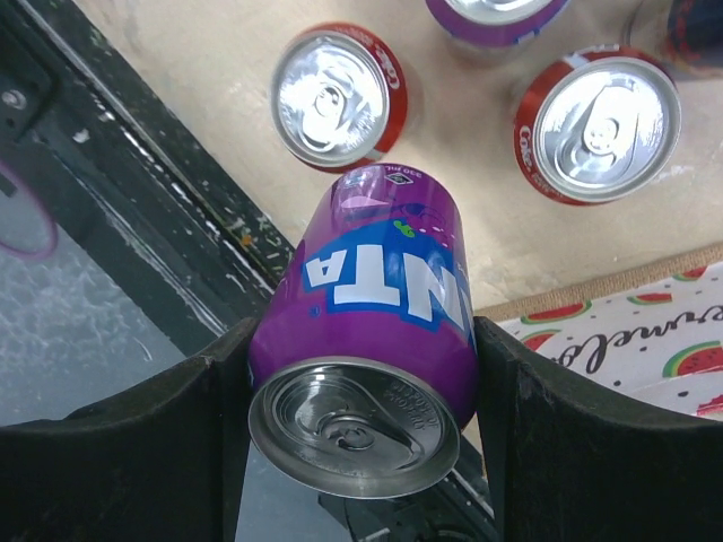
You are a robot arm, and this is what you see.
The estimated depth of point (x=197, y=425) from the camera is 8.4cm.
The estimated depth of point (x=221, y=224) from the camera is 35.4cm.
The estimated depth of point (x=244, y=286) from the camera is 36.3cm.
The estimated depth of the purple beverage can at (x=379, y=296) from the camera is 10.8cm.
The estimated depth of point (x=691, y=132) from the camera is 26.5cm.
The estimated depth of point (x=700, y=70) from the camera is 19.0cm.
